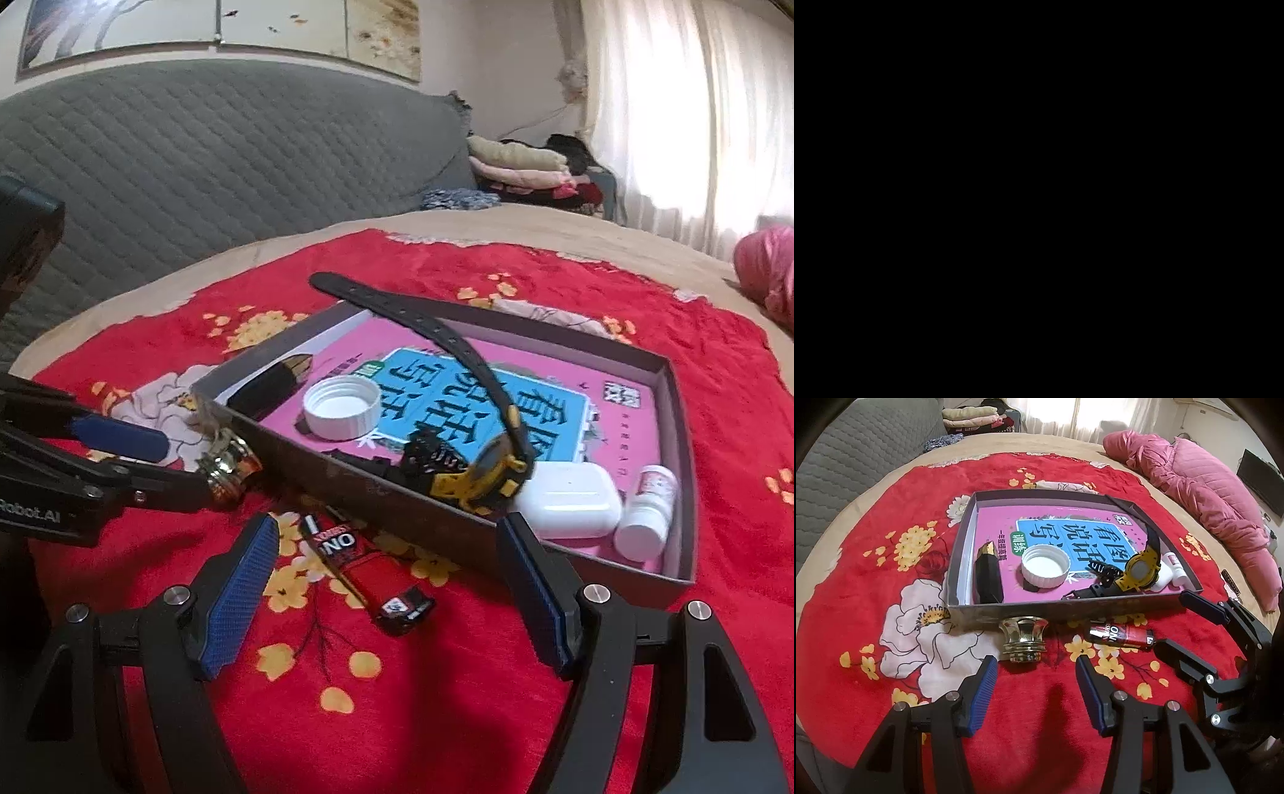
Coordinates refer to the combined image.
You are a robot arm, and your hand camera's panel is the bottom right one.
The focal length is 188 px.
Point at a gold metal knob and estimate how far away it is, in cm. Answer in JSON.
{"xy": [1023, 640], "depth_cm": 14.2}
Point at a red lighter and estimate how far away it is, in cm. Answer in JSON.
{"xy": [1121, 637], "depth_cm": 17.0}
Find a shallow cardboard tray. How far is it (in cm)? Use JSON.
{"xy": [960, 568], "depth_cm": 17.7}
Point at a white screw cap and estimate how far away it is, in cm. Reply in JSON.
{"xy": [1046, 567], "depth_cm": 19.1}
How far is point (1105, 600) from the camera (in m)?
0.151
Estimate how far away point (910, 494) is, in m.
0.295
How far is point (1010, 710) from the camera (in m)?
0.128
